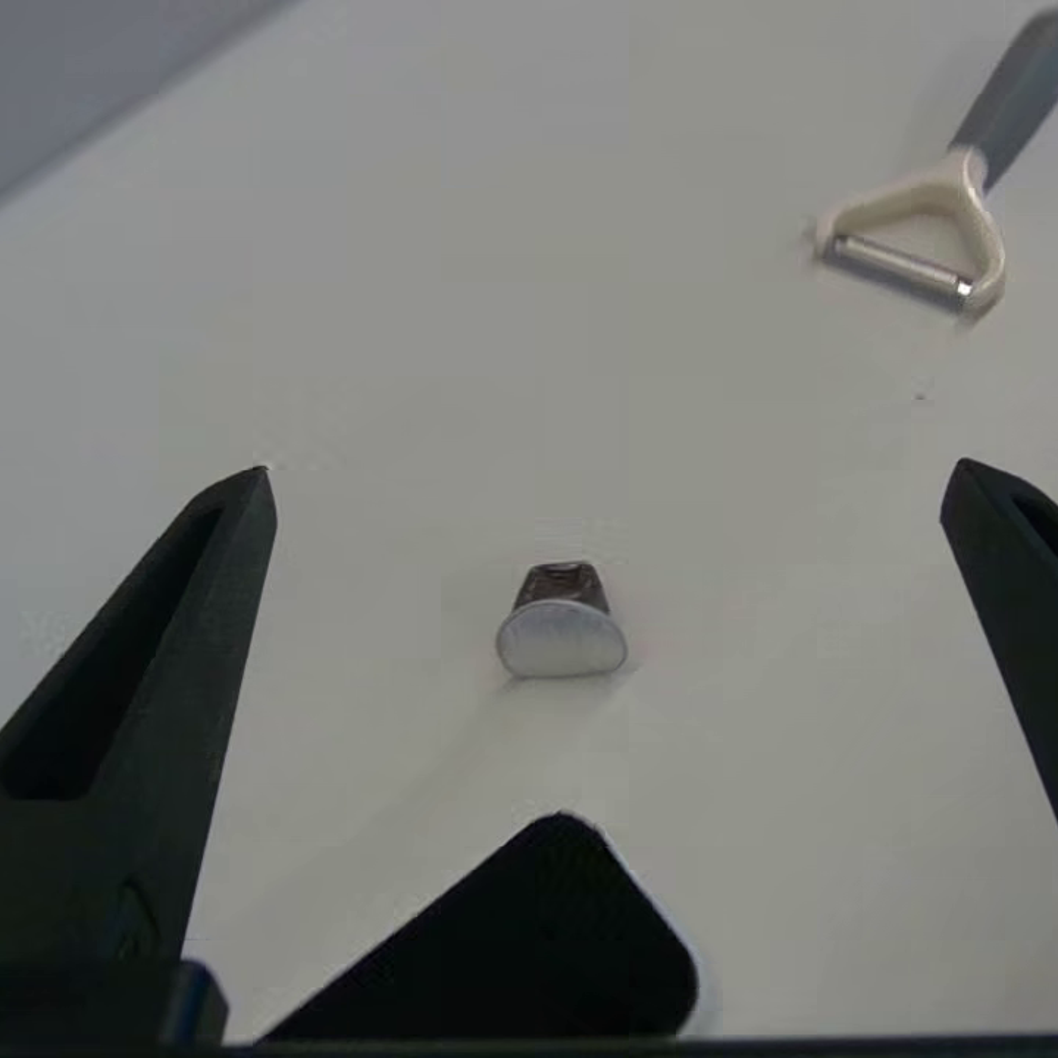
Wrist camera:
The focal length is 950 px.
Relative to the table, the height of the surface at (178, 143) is 0 mm.
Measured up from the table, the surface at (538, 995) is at 28 mm.
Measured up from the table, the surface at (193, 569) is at 173 mm.
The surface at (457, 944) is 29 mm above the table.
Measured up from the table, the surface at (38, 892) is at 194 mm.
